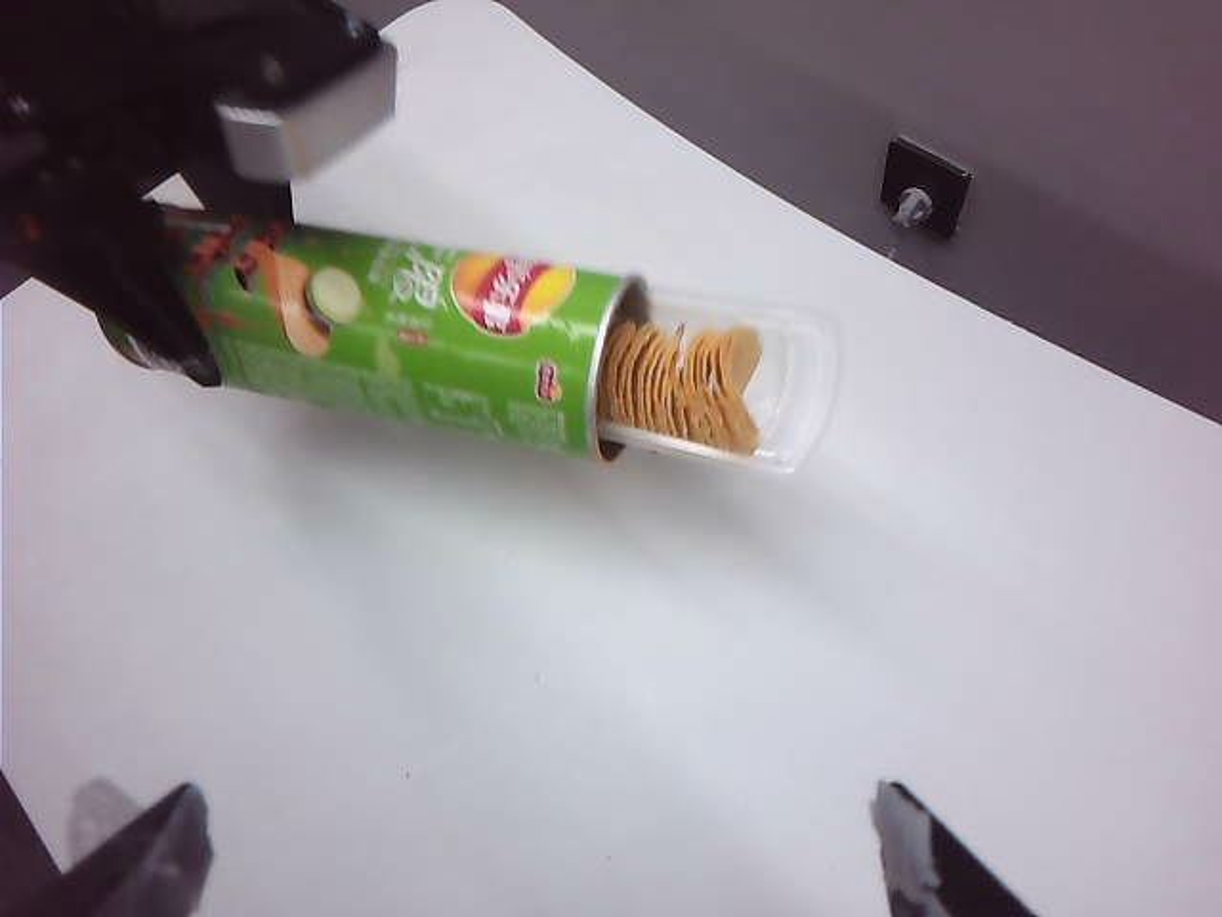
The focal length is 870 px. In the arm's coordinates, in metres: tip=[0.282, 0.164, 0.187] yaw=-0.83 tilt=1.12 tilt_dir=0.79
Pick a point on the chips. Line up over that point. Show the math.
Chips: pixel (678, 383)
Where the gripper would land: below the picture
Offset right in the picture ≈ 0.012 m
Offset up in the picture ≈ 0.139 m
Picture right, in the arm's axes = (cos(yaw), sin(yaw)) = (cos(-0.83), sin(-0.83)) = (0.675, -0.738)
Picture up, in the arm's axes = (-sin(yaw), cos(yaw)) = (0.738, 0.675)
Move = offset right · picture right + offset up · picture up = 0.012 · (0.675, -0.738) + 0.139 · (0.738, 0.675) = (0.111, 0.085) m
Target = tip + move = (0.282, 0.164) + (0.111, 0.085) = (0.393, 0.249) m
Distance to move = √(0.111² + 0.085²) = 0.140 m
Lined up already (within 0.02 m)? 0.140 ≥ 0.02, so no
